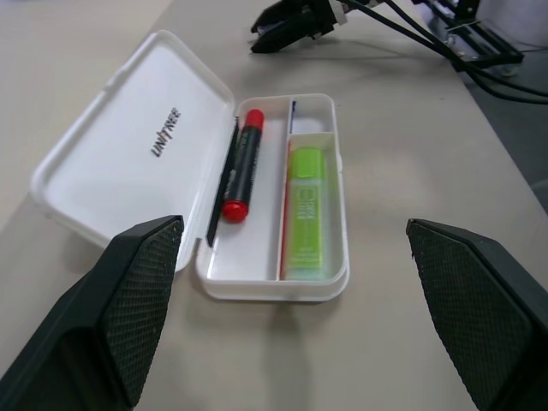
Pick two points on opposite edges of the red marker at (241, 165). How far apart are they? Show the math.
Actual size ~ 1.6 cm
Edge pixels: (234, 164), (255, 167)
Size in pixels = sqrt((255 - 234)**2 + (167 - 164)**2) = 21 px
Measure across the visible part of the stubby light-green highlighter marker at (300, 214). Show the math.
Actual size ~ 2.7 cm
Edge pixels: (286, 214), (326, 214)
Size in pixels = 326 - 286 = 40 px
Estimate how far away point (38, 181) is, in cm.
14.6
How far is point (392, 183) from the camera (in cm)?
23.9
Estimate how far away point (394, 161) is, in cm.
25.5
